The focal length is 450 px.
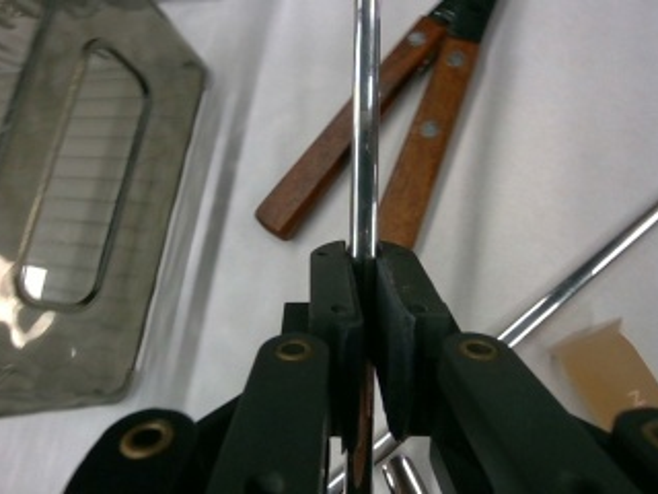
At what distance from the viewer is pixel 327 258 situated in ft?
0.32

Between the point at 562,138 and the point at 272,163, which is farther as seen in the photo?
the point at 272,163

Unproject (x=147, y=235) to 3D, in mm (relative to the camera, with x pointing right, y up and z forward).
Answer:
(-69, 4, 168)

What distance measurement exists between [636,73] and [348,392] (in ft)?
0.48

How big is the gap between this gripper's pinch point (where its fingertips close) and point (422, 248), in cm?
4.6

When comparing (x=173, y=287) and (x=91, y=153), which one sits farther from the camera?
(x=173, y=287)

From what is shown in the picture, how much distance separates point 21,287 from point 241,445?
4.07 inches

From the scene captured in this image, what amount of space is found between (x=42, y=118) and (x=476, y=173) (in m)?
0.13

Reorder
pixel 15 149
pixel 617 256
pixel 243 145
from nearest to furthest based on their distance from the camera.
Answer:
pixel 15 149
pixel 617 256
pixel 243 145

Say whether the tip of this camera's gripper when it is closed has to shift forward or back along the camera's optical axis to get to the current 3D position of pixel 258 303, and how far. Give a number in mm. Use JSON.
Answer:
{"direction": "forward", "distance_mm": 51}

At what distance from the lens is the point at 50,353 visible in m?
0.13

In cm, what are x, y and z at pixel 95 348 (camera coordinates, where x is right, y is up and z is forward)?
(-7.9, -3.5, 14.9)

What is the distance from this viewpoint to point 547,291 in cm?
13.8

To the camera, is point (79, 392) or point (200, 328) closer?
point (79, 392)

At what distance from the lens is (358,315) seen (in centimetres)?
7.6

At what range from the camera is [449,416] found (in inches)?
2.69

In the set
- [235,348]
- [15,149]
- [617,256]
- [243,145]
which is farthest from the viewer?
[243,145]

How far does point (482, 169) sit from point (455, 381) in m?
0.11

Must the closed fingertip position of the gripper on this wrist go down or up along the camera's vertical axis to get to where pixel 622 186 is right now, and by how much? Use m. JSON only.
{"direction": "up", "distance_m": 0.025}

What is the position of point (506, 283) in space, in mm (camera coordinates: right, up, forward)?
(56, -11, 142)

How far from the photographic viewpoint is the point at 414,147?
15.0 centimetres

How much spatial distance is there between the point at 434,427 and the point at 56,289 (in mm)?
116

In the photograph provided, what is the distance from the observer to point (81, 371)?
0.14 metres

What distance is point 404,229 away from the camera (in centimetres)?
14.5

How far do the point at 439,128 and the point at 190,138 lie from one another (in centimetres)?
10.3

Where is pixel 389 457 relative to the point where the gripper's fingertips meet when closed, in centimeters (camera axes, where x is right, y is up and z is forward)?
(0.9, -5.4, 1.6)

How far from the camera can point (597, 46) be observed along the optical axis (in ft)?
0.50
